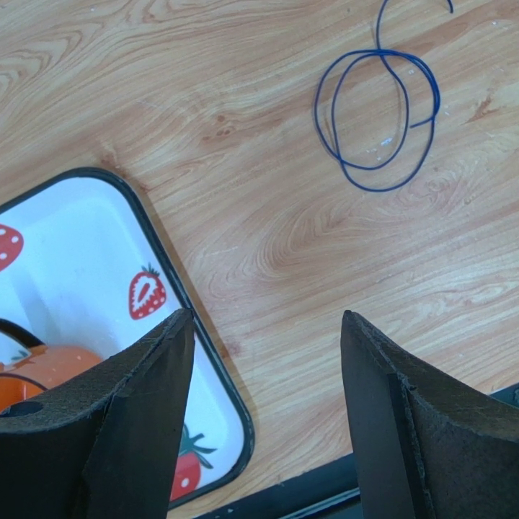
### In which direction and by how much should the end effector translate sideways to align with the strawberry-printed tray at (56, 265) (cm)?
16.7 cm to the left.

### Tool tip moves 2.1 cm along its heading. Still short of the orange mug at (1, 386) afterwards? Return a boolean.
True

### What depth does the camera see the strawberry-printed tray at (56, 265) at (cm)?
36.5 cm.

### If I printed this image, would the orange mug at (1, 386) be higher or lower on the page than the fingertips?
Lower.

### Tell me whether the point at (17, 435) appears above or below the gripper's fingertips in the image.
Below.

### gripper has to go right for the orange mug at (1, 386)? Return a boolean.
False

